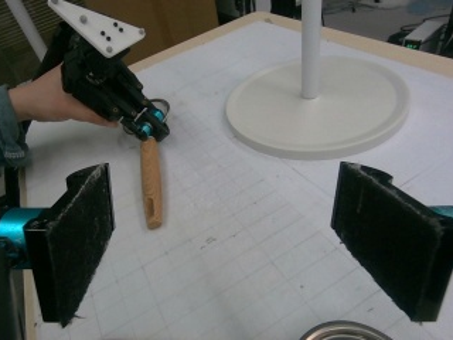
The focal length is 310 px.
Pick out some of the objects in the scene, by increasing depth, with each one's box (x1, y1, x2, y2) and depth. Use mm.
white round stand: [226, 57, 409, 160], 340 mm
cardboard box: [85, 0, 218, 65], 1825 mm

